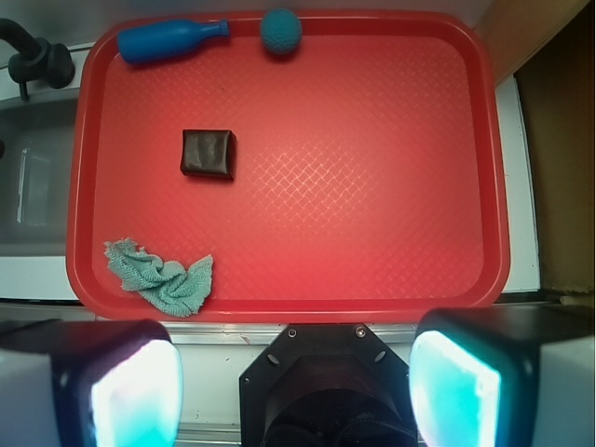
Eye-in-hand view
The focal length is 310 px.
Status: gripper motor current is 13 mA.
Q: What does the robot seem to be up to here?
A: Probably picking up or sorting objects
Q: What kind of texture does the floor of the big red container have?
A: It has a fine, raised diamond-like crosshatch texture.
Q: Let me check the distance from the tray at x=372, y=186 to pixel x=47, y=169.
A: 0.363 m
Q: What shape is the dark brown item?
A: It is a rectangular block.
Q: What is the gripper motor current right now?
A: The gripper motor current is 13 mA.
